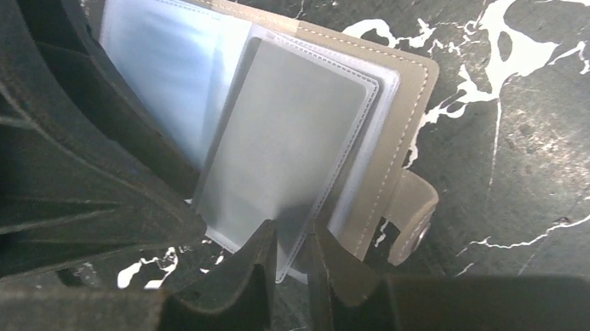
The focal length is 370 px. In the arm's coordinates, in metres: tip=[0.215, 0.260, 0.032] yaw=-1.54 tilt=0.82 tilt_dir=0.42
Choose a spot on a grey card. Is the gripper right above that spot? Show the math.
Grey card: at (299, 102)
Going straight down, the gripper lands at: (295, 223)
Error right in the picture: about 0.003 m
Error up in the picture: about 0.049 m
Picture right, in the arm's axes = (cos(yaw), sin(yaw)) = (cos(-1.54), sin(-1.54)) = (0.031, -1.000)
Picture up, in the arm's axes = (-sin(yaw), cos(yaw)) = (1.000, 0.031)
Move = error right * picture right + error up * picture up = 0.003 * (0.031, -1.000) + 0.049 * (1.000, 0.031) = (0.049, -0.001) m
New position = tip + move = (0.215, 0.260) + (0.049, -0.001) = (0.264, 0.259) m
Distance to move = sqrt(0.049^2 + (-0.001)^2) = 0.049 m
Lined up (within 0.02 m)? 0.049 >= 0.02, so no
